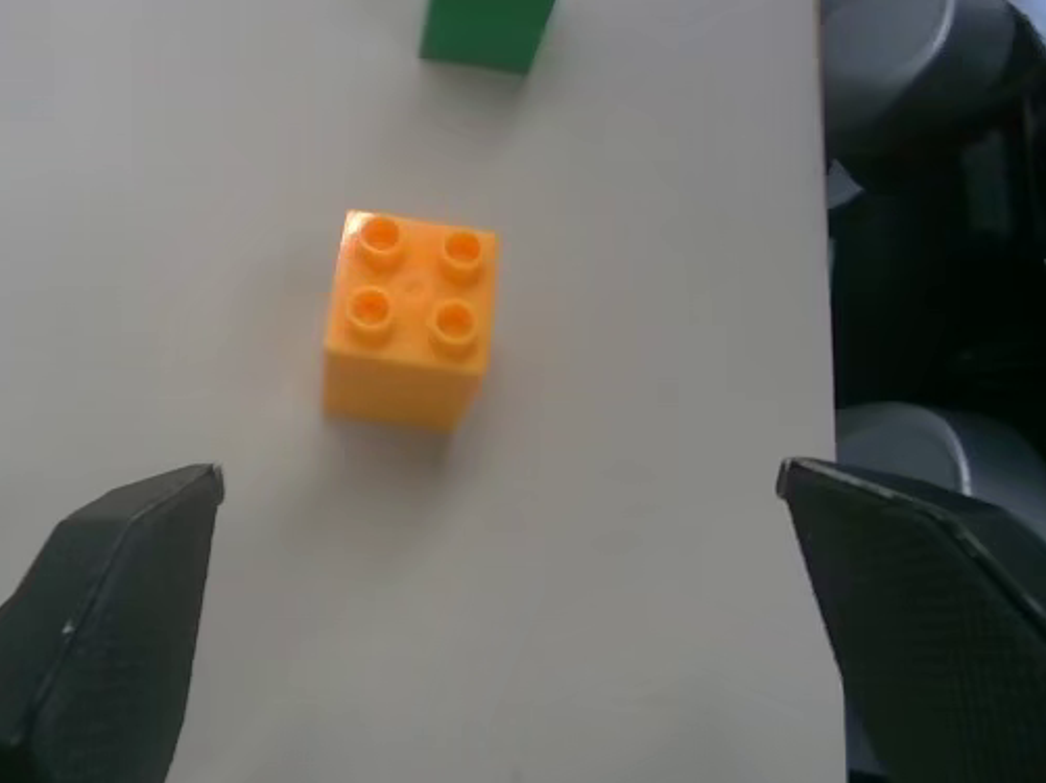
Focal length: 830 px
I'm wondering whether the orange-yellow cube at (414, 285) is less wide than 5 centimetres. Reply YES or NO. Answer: YES
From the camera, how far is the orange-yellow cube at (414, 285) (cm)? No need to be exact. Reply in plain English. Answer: 16 centimetres from the camera.
